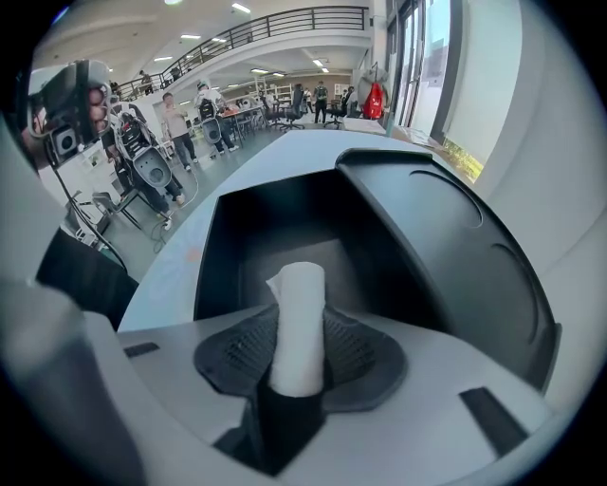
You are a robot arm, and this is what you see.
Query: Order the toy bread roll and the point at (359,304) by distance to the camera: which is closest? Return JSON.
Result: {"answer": null}
